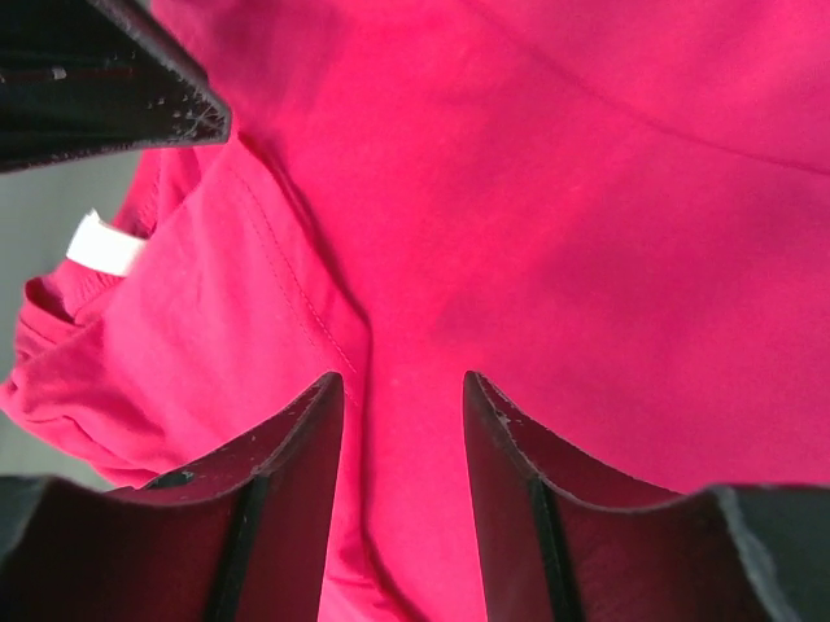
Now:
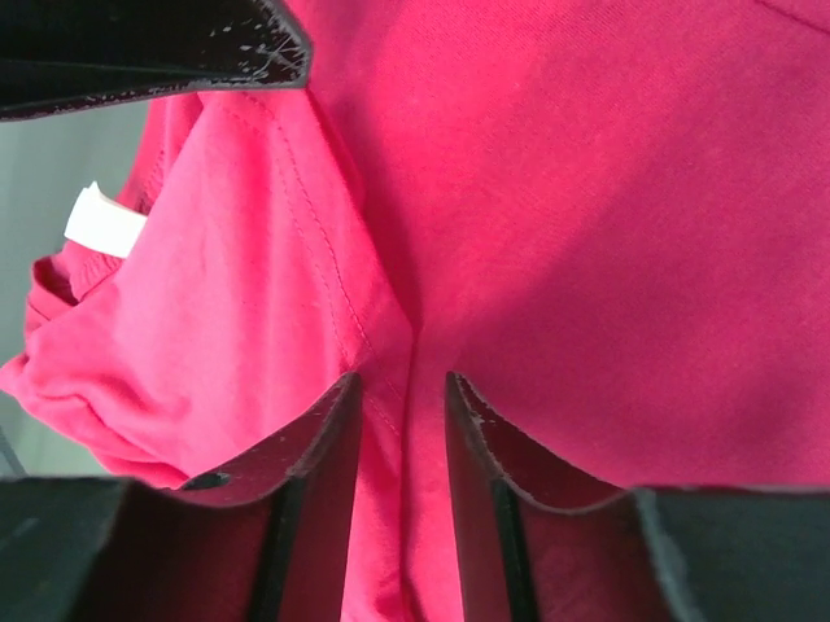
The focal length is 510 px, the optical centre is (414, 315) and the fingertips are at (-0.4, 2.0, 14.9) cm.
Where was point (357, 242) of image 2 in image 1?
[311, 267]
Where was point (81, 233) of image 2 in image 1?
[79, 255]
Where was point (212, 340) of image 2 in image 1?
[207, 361]
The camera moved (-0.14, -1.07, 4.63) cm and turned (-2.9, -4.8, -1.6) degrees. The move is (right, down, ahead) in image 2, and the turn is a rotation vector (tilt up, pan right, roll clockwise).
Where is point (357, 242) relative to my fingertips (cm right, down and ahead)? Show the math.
Match in image 1: (311, 267)
Lens distortion: small
With the camera's turn undone = (311, 267) rotated by (2.9, 4.8, 1.6) degrees = (356, 239)
Shift in y = 239 - 242 = -3 px, too small to triangulate
Depth ≈ 14.6 cm
Right of the camera = (x - centre x) · depth / focal length = (357 - 414) · 14.6 / 510 = -1.6 cm
Down from the camera = (y - centre y) · depth / focal length = (242 - 315) · 14.6 / 510 = -2.1 cm
Offset = (right, down, depth) - fingertips = (-1.6, -2.1, 14.6) - (-0.4, 2.0, 14.9) = (-1.2, -4.1, -0.3) cm
Between the fingers? no
